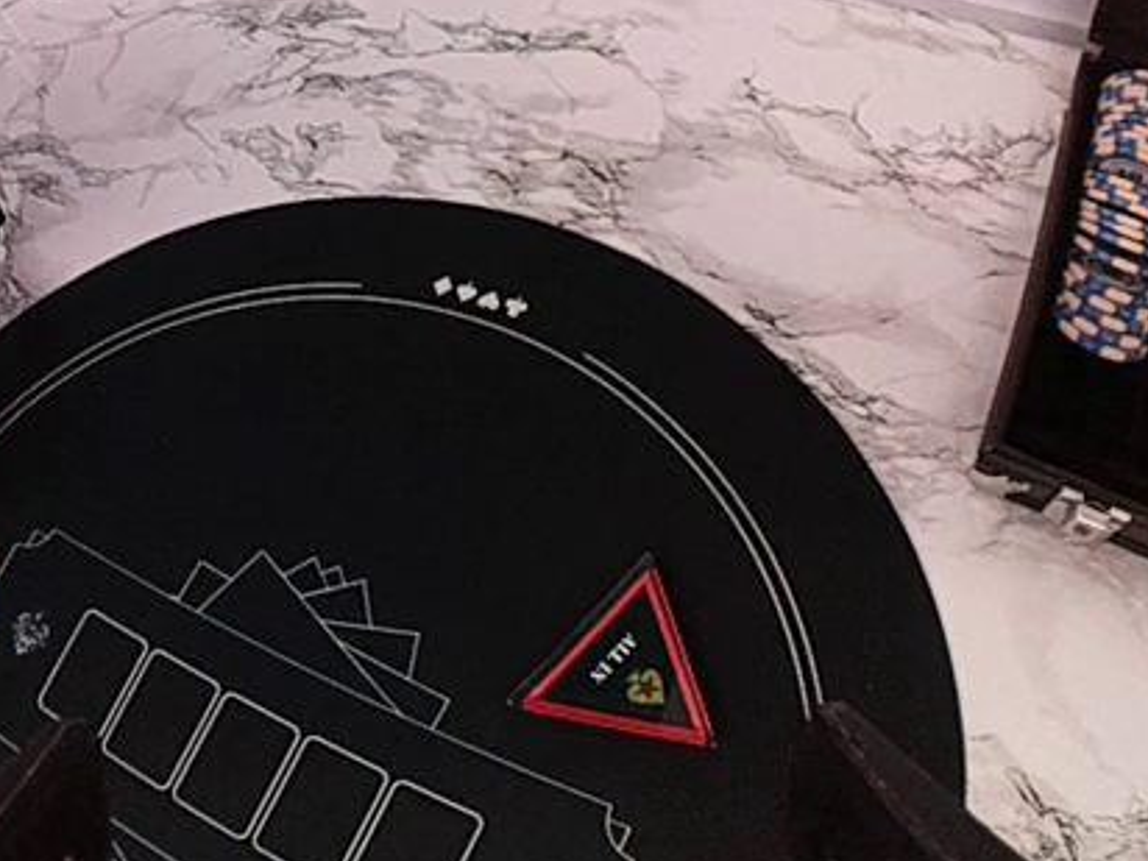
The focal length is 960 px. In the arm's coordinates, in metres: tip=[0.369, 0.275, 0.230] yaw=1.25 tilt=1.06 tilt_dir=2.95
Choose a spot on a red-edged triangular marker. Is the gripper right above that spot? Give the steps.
Red-edged triangular marker: pixel (619, 672)
Where the gripper would land: (596, 828)
Error right in the image ~ 0.010 m
Error up in the image ~ 0.051 m
Image right, in the arm's axes = (cos(yaw), sin(yaw)) = (cos(1.25), sin(1.25)) = (0.315, 0.949)
Image up, in the arm's axes = (-sin(yaw), cos(yaw)) = (-0.949, 0.315)
Move = error right * image right + error up * image up = 0.010 * (0.315, 0.949) + 0.051 * (-0.949, 0.315) = (-0.045, 0.026) m
Target = tip + move = (0.369, 0.275) + (-0.045, 0.026) = (0.324, 0.301) m
Length of the move = sqrt((-0.045)**2 + 0.026**2) = 0.052 m
Lined up (within 0.02 m)? 0.052 >= 0.02, so no
